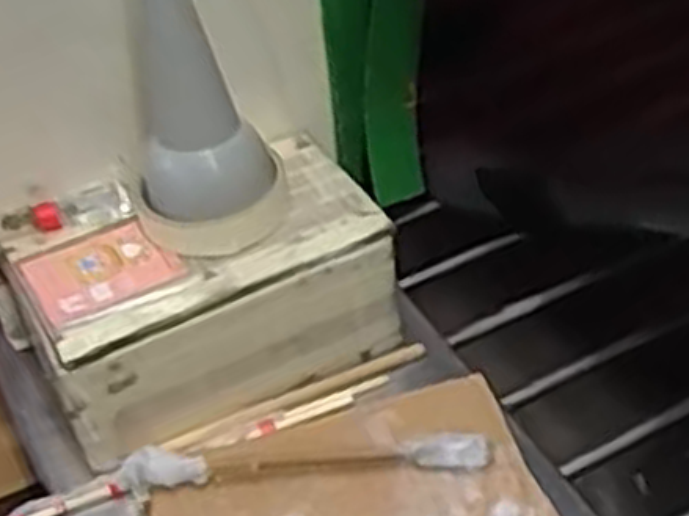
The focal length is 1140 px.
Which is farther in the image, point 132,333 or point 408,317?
point 408,317

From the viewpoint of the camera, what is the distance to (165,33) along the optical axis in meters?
0.593

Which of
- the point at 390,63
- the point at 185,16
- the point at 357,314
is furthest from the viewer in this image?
the point at 390,63

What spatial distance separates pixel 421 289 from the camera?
801 mm

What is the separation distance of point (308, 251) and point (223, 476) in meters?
0.128

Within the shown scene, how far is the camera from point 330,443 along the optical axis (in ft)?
2.034

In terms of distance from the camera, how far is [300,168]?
0.686 m

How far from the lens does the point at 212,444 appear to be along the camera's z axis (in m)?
0.630

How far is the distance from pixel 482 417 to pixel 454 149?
293 mm

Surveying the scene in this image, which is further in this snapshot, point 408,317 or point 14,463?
point 14,463

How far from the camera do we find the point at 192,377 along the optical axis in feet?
2.023

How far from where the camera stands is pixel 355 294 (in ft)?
2.127

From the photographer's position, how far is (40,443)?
0.712 metres

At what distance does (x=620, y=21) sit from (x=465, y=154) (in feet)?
0.997

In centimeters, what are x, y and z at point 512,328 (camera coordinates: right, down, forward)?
(11.3, 4.8, 76.5)

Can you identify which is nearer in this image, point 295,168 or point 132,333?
point 132,333

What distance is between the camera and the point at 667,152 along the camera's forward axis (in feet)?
2.798

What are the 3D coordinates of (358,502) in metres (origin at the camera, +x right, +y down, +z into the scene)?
(0.007, 0.127, 0.593)

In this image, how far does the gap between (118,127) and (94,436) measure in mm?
172

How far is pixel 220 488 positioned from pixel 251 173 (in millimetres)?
168

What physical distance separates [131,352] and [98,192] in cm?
11.7

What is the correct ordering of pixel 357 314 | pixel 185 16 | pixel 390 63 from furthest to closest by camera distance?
1. pixel 390 63
2. pixel 357 314
3. pixel 185 16

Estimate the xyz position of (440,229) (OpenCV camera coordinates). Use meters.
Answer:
(0.070, -0.021, 0.835)
